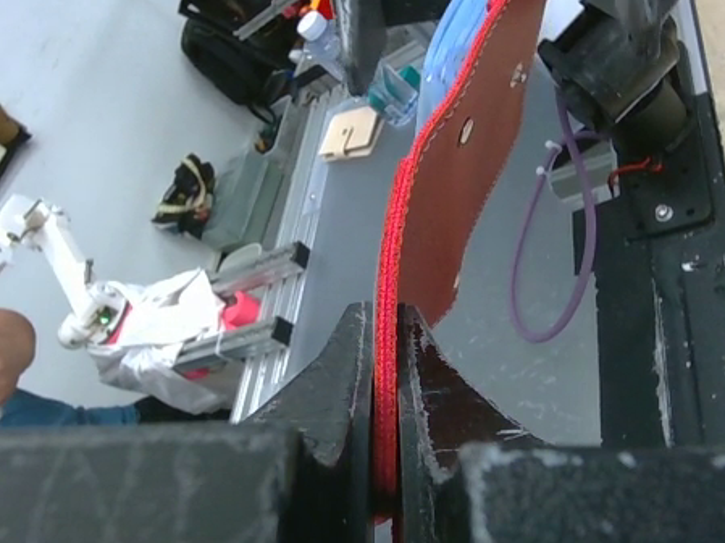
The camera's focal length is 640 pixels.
For this image, is the point at (690, 370) less than 20 centimetres away from the camera? Answer yes or no.

No

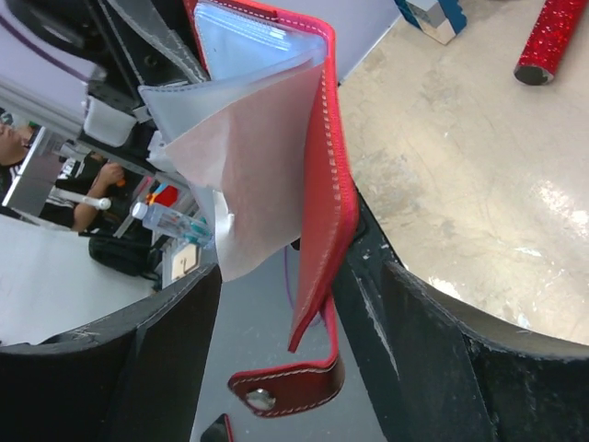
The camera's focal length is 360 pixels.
For this image, is the point at (442, 319) less than 4.9 centimetres away from the camera? Answer yes or no.

No

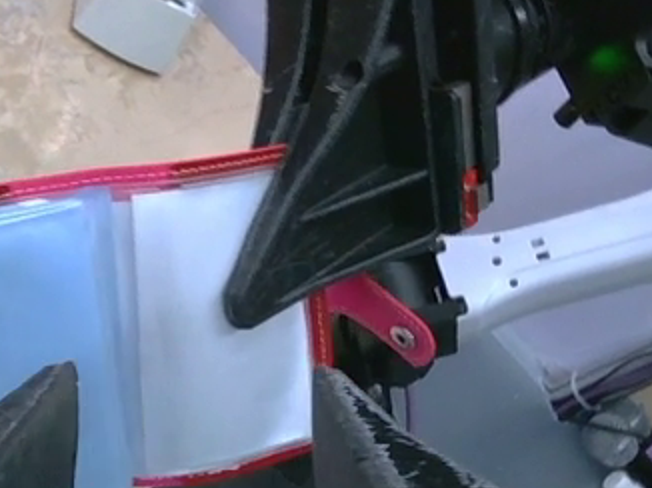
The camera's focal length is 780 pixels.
For this image, is the point at (213, 457) less than 13 centimetres away from the camera? Answer yes or no.

No

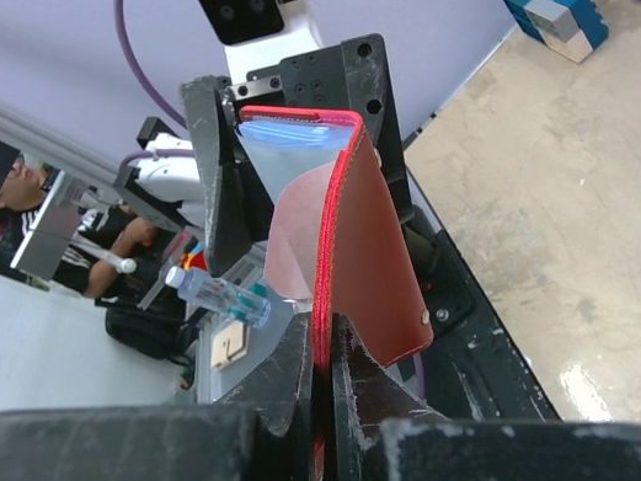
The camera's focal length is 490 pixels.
For this image, is the point at (92, 373) less than 130 centimetres away from the camera? Answer yes or no.

No

